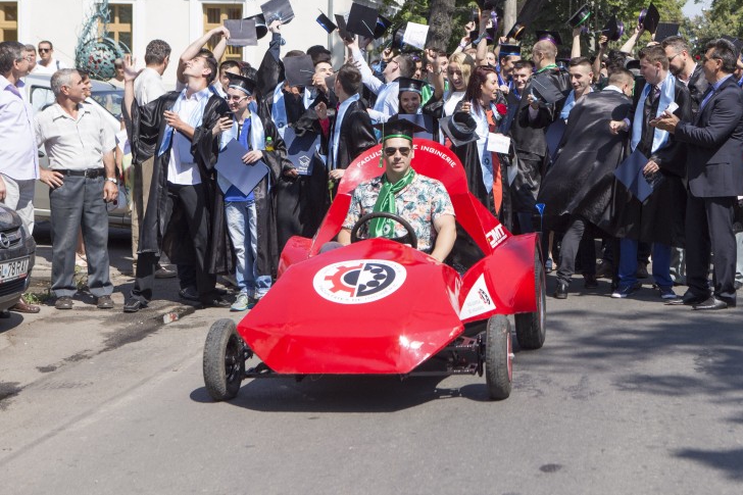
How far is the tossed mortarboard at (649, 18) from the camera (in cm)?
1273.4
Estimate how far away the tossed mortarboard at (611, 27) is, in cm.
1340.6
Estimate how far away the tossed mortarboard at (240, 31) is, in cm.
1040.6
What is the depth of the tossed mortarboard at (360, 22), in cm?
1097.7
